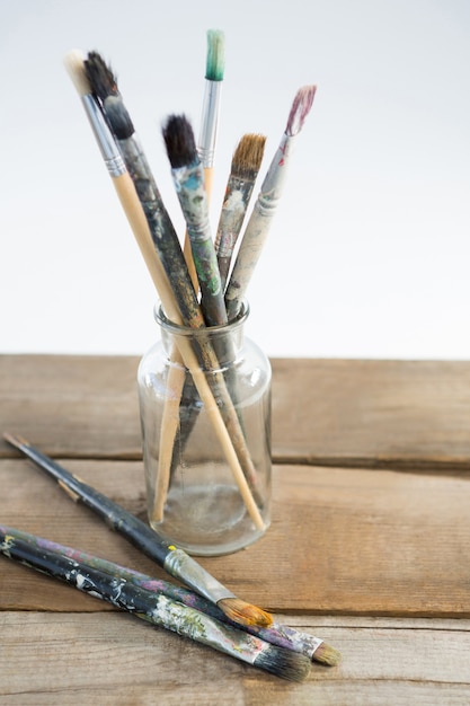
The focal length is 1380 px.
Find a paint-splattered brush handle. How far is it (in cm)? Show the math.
Position in the image: (259, 227)
Endpoints: (228, 315), (289, 137)
Apparent size = √((289 − 228)² + (315 − 137)²) = 188 px
Physical size ≈ 9.5 cm
Depth = focal length × physical size / apparent size = 1380 × 9.5 / 188 = 69.7 cm
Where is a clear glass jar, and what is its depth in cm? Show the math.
Position in the image: (205, 435)
Endpoints: (201, 329), (210, 555)
Apparent size = √((210 − 201)² + (555 − 329)²) = 226 px
Physical size ≈ 12.5 cm
Depth = focal length × physical size / apparent size = 1380 × 12.5 / 226 = 76.3 cm
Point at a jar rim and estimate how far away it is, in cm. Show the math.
Position in the image: (204, 328)
Endpoints: (157, 323), (246, 319)
Apparent size = √((246 − 157)² + (323 − 319)²) = 89 px
Physical size ≈ 4.7 cm
Depth = focal length × physical size / apparent size = 1380 × 4.7 / 89 = 72.9 cm
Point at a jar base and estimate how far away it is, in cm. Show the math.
Position in the image: (207, 521)
Endpoints: (149, 518), (267, 527)
Apparent size = √((267 − 149)² + (527 − 518)²) = 118 px
Physical size ≈ 6.7 cm
Depth = focal length × physical size / apparent size = 1380 × 6.7 / 118 = 78.4 cm
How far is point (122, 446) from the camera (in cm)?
86.2
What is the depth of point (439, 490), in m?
0.815
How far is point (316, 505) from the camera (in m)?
0.802
